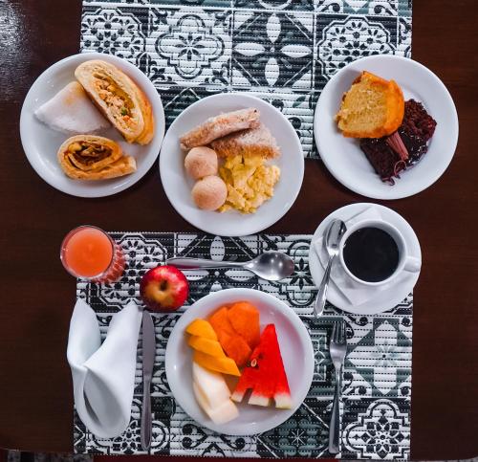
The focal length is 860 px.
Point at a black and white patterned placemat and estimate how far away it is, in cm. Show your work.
Position in the image: (312, 419)
Opposite edges: (79, 296), (409, 402)
Span in the image = sqrt((409 - 79)^2 + (402 - 296)^2) = 347 px
Real span: about 47.8 cm
Depth = focal length * real span / span in the image = 860 * 47.8 / 347 = 118.5 cm
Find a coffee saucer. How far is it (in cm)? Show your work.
Position in the image: (377, 293)
Opposite edges: (360, 203), (376, 313)
Span in the image = sqrt((376 - 360)^2 + (313 - 203)^2) = 111 px
Real span: about 15.0 cm
Depth = focal length * real span / span in the image = 860 * 15.0 / 111 = 116.2 cm
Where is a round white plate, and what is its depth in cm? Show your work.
Position in the image: (288, 348)
Opposite edges: (167, 375), (313, 348)
Span in the image = sqrt((313 - 167)^2 + (375 - 348)^2) = 148 px
Real span: about 19.8 cm
Depth = focal length * real span / span in the image = 860 * 19.8 / 148 = 115.1 cm
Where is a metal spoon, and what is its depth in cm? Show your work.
Position in the image: (256, 265)
Opposite edges: (166, 262), (293, 266)
Span in the image = sqrt((293 - 166)^2 + (266 - 262)^2) = 127 px
Real span: about 17.3 cm
Depth = focal length * real span / span in the image = 860 * 17.3 / 127 = 117.1 cm
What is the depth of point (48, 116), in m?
1.157
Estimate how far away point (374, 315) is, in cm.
118.6
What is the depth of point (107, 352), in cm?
112.2
